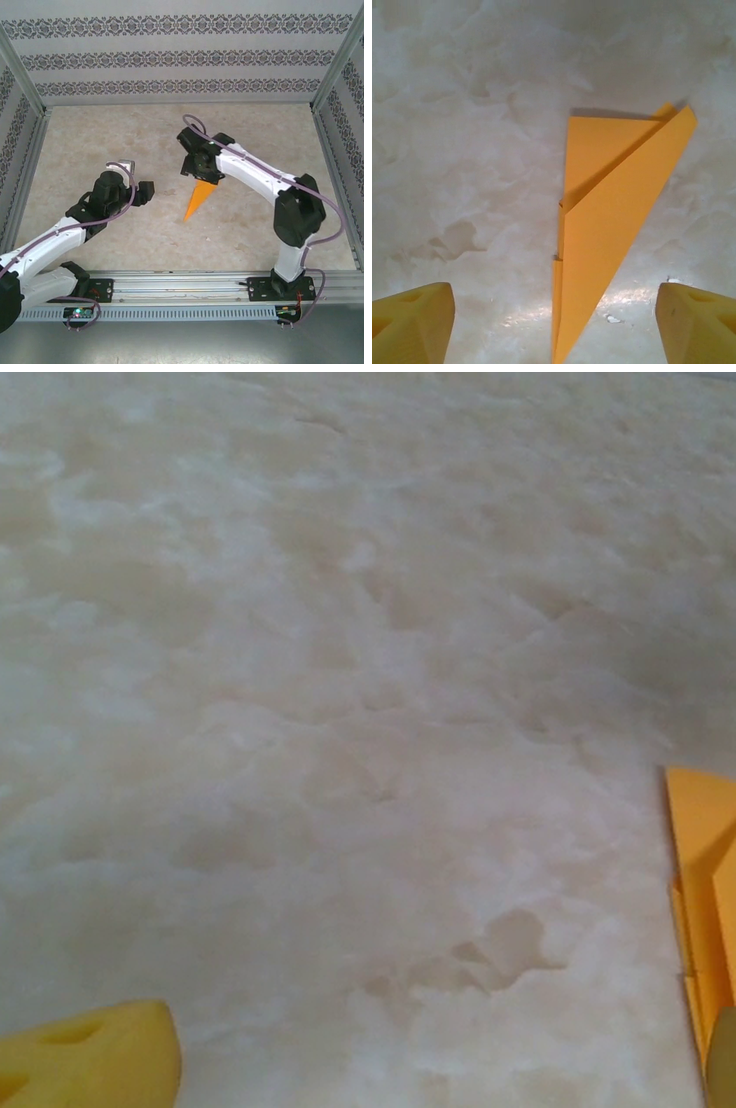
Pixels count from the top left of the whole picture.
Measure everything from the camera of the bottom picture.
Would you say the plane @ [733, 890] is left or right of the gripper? right
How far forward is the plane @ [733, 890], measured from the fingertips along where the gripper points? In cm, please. 17.2
